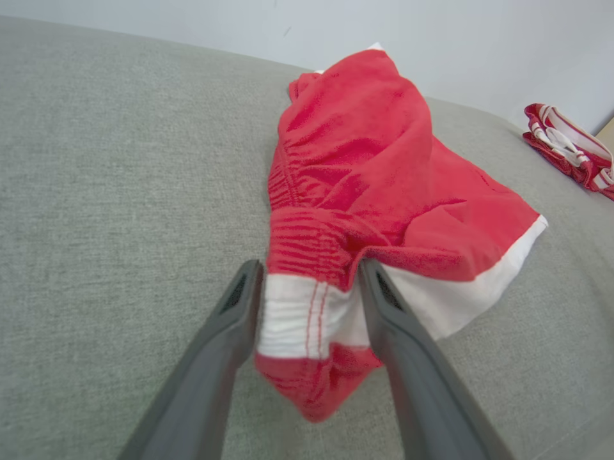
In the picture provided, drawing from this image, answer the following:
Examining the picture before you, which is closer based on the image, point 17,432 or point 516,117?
point 17,432

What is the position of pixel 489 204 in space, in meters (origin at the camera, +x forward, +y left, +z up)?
(0.236, -0.136, 0.019)

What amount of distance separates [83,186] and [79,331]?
0.232 feet

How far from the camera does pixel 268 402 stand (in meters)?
0.118

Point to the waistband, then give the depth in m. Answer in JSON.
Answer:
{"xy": [304, 312], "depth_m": 0.100}

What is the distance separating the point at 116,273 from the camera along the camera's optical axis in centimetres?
12.5

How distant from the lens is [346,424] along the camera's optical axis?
0.404 ft

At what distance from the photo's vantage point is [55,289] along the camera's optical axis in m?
0.114

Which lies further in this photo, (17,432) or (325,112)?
(325,112)

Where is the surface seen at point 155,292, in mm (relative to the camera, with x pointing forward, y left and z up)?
(126, 61, -25)

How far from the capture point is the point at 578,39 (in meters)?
0.789

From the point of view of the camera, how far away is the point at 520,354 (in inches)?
7.13

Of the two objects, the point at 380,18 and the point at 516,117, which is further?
the point at 516,117

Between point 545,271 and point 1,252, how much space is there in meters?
0.327

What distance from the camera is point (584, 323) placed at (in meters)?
0.222

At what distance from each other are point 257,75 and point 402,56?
500 millimetres

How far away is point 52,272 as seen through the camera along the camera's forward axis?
117mm

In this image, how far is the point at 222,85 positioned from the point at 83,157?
0.139m
